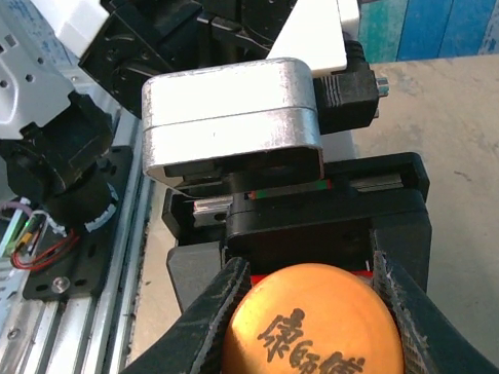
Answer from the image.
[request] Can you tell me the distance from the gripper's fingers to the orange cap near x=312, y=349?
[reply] ~3.1 cm
